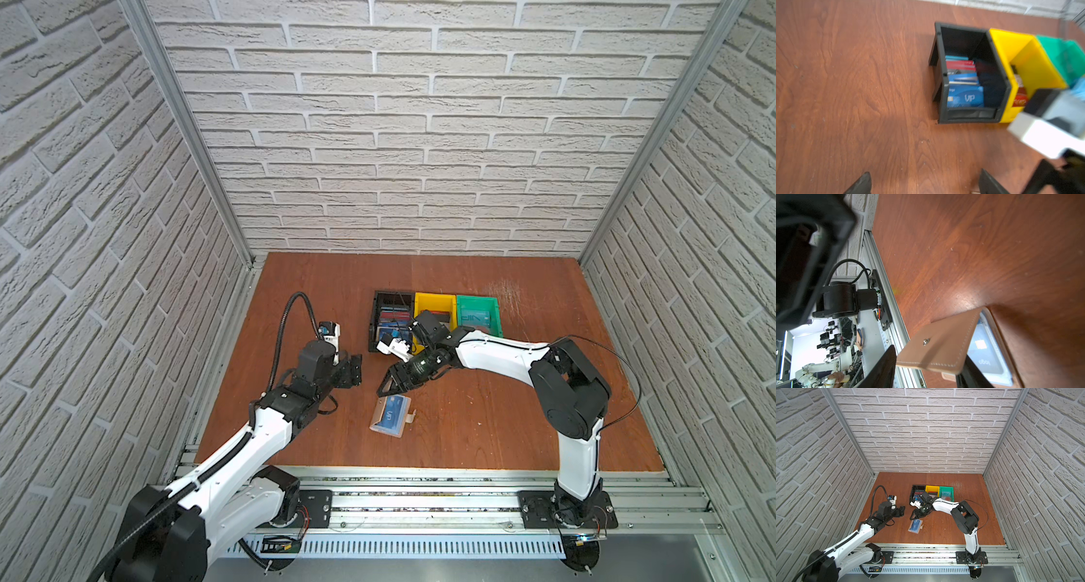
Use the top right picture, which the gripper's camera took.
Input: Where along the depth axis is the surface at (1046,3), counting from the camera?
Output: approximately 54.6 cm
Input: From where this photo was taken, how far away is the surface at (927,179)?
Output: approximately 19.4 cm
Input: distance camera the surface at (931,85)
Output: approximately 28.3 cm
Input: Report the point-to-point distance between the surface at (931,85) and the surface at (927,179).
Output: approximately 17.3 cm
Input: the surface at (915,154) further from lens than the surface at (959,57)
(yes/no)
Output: no
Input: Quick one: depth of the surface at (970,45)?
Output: approximately 29.8 cm
